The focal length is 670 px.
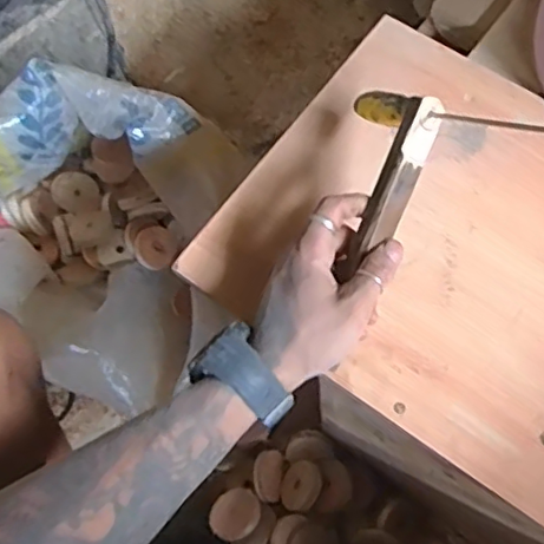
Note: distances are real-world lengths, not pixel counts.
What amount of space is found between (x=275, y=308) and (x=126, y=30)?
2.692 feet

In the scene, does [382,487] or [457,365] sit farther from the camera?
[382,487]

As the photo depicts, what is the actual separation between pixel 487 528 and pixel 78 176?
631 millimetres

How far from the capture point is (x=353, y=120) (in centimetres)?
54.8

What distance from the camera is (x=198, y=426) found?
403 millimetres

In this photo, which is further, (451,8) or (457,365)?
(451,8)

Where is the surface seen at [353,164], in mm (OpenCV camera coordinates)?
(66, -87, 538)

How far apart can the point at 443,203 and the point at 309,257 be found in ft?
0.466

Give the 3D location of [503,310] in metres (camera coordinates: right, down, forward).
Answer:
(0.169, 0.029, 0.478)

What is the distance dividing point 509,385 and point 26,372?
1.144ft

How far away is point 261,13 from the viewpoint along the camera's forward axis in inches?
42.31

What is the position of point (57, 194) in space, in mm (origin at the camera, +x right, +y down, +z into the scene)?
(-271, -100, 878)

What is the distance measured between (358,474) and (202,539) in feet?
0.590

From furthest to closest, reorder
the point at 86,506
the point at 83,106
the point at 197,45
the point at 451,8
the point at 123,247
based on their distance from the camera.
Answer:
1. the point at 197,45
2. the point at 123,247
3. the point at 83,106
4. the point at 451,8
5. the point at 86,506

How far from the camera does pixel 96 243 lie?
2.663ft

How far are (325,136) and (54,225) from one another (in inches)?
17.43

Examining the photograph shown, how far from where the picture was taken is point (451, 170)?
0.520 meters

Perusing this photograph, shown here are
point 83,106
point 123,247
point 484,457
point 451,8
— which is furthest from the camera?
point 123,247

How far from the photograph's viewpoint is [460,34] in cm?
64.1

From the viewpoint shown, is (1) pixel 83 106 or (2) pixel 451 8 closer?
(2) pixel 451 8

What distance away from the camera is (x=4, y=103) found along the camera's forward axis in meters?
0.710

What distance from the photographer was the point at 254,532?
27.42 inches

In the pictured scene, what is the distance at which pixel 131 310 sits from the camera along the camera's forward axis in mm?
724
